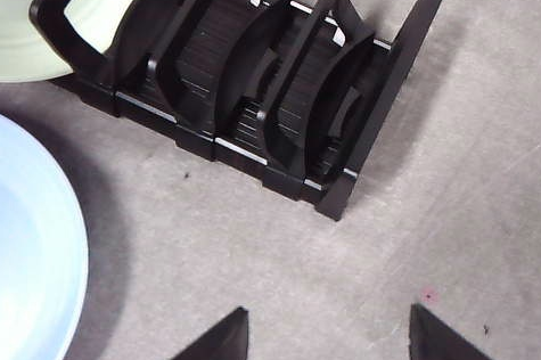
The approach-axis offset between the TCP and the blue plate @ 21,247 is 14.9 cm.
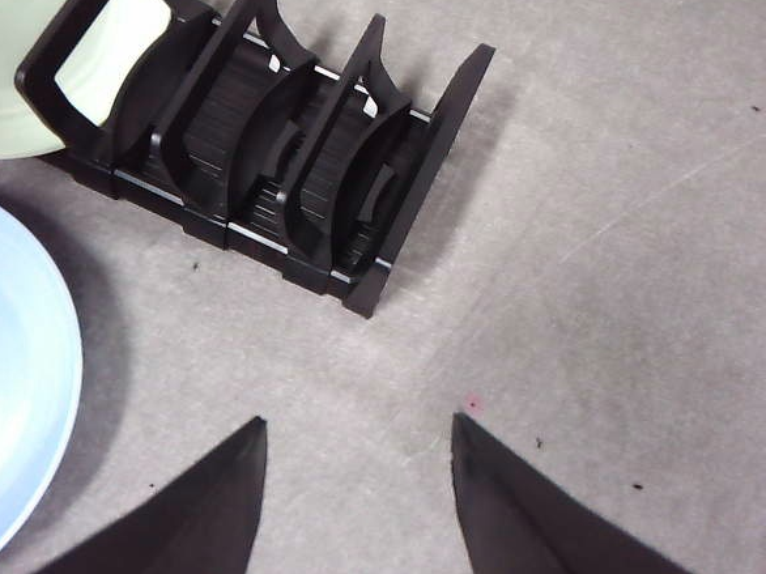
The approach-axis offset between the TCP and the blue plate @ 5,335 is 15.3 cm.
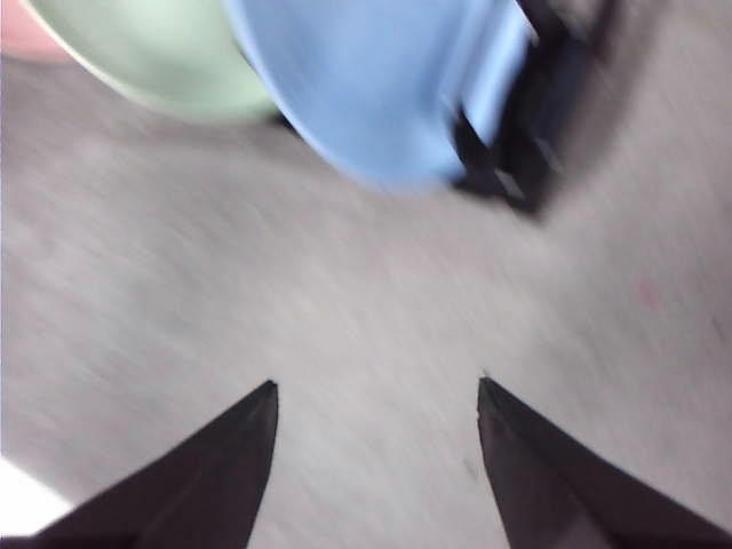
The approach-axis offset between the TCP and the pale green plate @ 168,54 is 23.5 cm.
